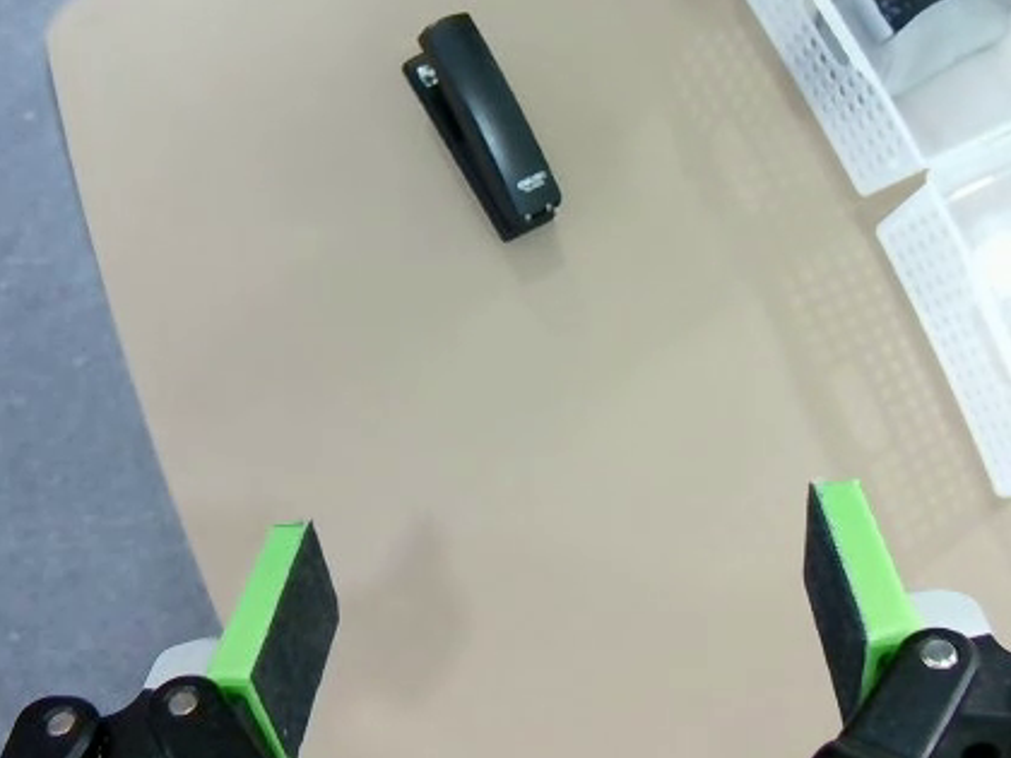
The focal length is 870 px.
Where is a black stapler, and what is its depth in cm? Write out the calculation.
Location: (485, 128)
Endpoints: (426, 26), (543, 225)
Size in pixels = √((543 - 426)² + (225 - 26)²) = 231 px
True size ≈ 12.0 cm
Distance from the camera = focal length × true size / size in pixels = 870 × 12.0 / 231 = 45.2 cm
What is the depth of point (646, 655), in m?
0.416
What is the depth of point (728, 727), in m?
0.411
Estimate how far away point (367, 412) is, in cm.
42.9
